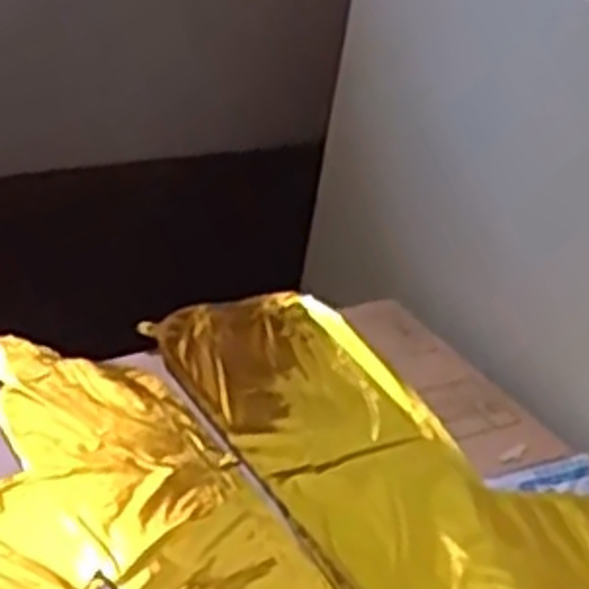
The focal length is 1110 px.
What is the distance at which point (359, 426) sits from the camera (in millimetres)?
744

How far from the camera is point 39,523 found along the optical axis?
1.959ft

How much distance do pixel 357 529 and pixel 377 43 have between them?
54.9 centimetres

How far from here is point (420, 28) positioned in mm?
1048

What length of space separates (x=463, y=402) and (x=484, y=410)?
1.6 cm

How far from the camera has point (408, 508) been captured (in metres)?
0.667

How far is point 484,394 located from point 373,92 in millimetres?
385

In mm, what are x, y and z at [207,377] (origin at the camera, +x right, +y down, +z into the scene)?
(-61, 58, 769)

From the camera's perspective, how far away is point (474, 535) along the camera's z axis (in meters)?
0.659

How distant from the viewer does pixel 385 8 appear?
1.033 meters

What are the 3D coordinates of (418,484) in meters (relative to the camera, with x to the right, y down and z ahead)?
(0.077, 0.119, 0.689)

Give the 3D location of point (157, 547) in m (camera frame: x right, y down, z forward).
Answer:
(-0.076, 0.140, 0.604)

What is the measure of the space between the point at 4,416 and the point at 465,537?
295 mm

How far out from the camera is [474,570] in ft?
2.074

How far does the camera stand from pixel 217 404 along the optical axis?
76.0cm

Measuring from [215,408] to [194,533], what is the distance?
0.148 meters

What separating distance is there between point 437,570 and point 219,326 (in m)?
0.275

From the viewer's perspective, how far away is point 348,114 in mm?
1082
